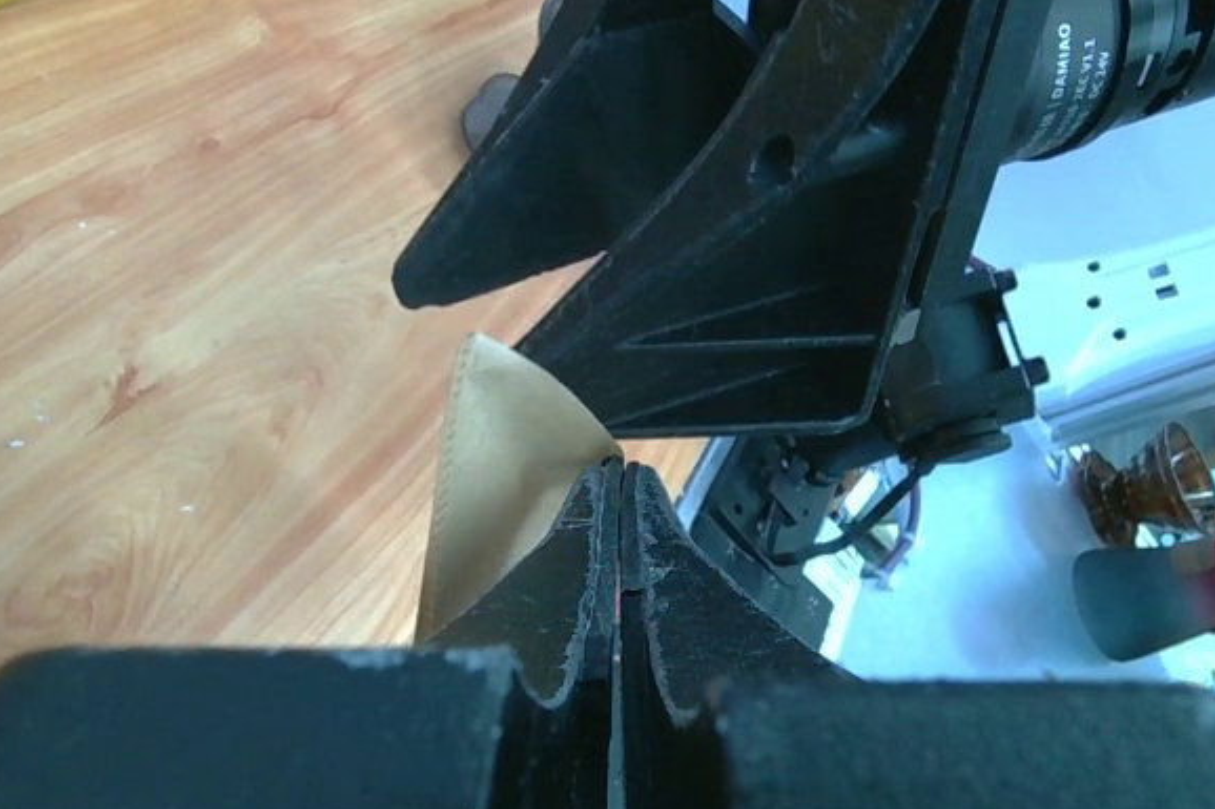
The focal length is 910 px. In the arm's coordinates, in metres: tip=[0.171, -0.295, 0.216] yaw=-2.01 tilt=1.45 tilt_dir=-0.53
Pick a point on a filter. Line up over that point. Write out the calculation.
Filter: at (497, 448)
Spot straight below the gripper: (210, 683)
Gap right in the image: about -0.021 m (measured parallel to the ground, though from here the point appears right of the landing spot)
Gap up in the image: about 0.001 m
Image right, in the arm's axes = (cos(yaw), sin(yaw)) = (cos(-2.01), sin(-2.01)) = (-0.425, -0.905)
Image up, in the arm's axes = (-sin(yaw), cos(yaw)) = (0.905, -0.425)
Move = gap right * image right + gap up * image up = -0.021 * (-0.425, -0.905) + 0.001 * (0.905, -0.425) = (0.010, 0.019) m
New position = tip + move = (0.171, -0.295) + (0.010, 0.019) = (0.181, -0.276) m
Distance to move = sqrt(0.010^2 + 0.019^2) = 0.021 m
Lined up before moving (within 0.02 m)? 0.021 >= 0.02, so no
